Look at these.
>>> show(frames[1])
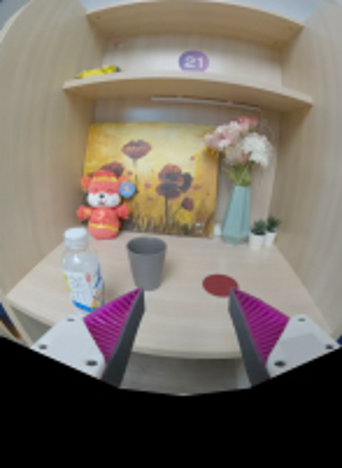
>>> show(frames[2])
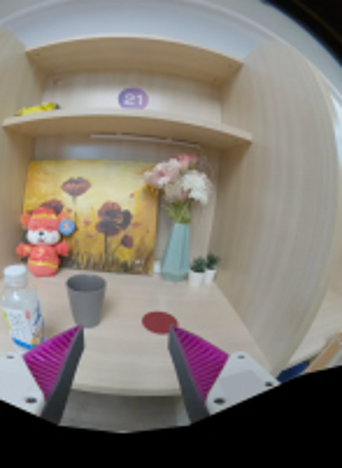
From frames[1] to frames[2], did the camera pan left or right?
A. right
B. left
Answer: A. right
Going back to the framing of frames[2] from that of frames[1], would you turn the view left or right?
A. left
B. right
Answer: B. right
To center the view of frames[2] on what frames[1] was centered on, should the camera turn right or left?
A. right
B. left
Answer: B. left
